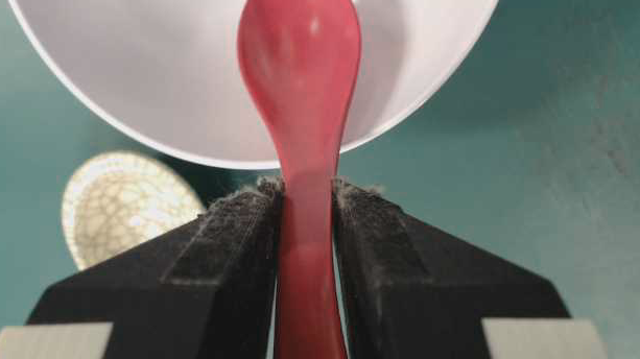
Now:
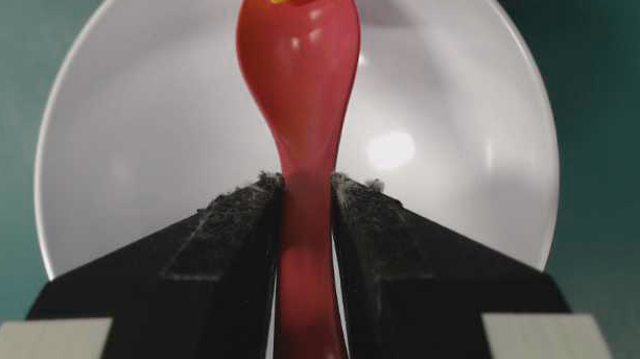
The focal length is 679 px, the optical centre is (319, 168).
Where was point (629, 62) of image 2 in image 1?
out of view
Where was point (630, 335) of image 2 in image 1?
[639, 5]
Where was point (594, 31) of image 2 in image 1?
out of view
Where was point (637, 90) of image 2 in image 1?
out of view
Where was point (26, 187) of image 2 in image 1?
out of view
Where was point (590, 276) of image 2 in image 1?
out of view
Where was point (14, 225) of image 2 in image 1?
out of view
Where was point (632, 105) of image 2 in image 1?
out of view
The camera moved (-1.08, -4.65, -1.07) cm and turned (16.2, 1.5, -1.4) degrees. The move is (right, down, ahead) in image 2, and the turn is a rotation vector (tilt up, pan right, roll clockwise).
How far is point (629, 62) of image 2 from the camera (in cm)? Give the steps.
In image 1: out of view, so can't triangulate
Depth by eye ~ 23.4 cm
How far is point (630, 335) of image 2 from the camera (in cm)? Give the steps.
In image 1: (639, 5)
Lens distortion: small
With the camera's turn undone = (639, 5) rotated by (-16.2, -1.5, 1.4) degrees = (611, 208)
Disparity in y = 208 - 335 = -127 px
Pixels from centre = 208 - 168 = 40 px
Depth = (focal length * move down - pixels from centre * move ahead) / disparity = (679 * (-4.65) - 40 * (-1.07)) / (-127) = (-3157.35 - (-42.8)) / (-127) = -3114.55 / (-127) = 24.5 cm
